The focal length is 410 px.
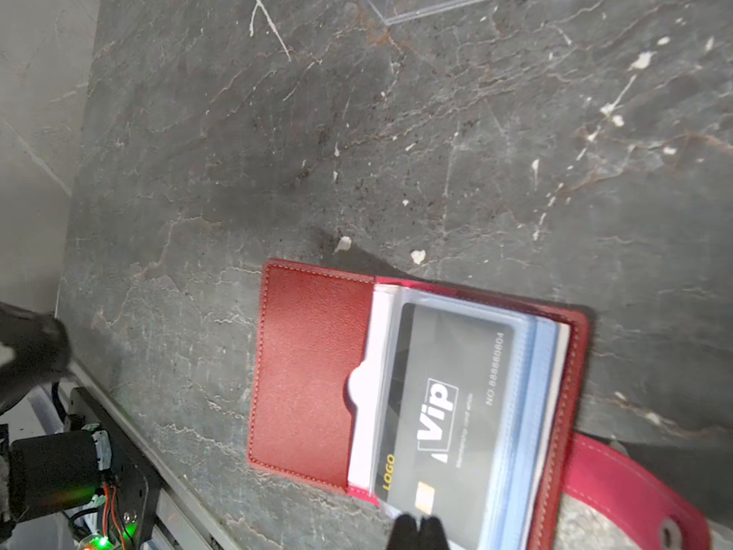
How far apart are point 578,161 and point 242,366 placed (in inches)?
9.28

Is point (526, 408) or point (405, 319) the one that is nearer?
point (526, 408)

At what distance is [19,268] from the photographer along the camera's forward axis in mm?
620

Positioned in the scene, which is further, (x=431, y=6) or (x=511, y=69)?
(x=431, y=6)

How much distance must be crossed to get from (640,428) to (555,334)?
0.04 m

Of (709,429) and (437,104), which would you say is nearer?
(709,429)

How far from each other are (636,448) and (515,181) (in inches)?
4.14

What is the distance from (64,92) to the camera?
615 millimetres

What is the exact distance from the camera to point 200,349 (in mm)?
328

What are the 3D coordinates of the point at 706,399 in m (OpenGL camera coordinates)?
(0.109, -0.037, -0.117)

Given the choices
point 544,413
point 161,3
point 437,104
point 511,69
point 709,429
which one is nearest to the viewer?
point 709,429

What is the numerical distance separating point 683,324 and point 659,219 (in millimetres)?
34

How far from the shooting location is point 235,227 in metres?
0.31

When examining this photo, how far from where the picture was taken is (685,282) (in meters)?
0.12

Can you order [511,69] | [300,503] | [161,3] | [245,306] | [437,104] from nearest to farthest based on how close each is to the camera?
[511,69]
[437,104]
[300,503]
[245,306]
[161,3]

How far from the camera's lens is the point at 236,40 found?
33.0 centimetres

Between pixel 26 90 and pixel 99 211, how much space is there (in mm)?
224

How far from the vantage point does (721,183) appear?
4.75 inches

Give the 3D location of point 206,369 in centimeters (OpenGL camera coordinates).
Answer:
(-11.6, -6.6, -32.1)

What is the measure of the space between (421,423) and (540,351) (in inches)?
2.43

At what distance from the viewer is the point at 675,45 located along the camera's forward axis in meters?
0.13

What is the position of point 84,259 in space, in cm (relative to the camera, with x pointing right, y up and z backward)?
(-31.3, 1.5, -51.5)

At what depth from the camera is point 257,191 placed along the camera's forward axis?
0.965 feet
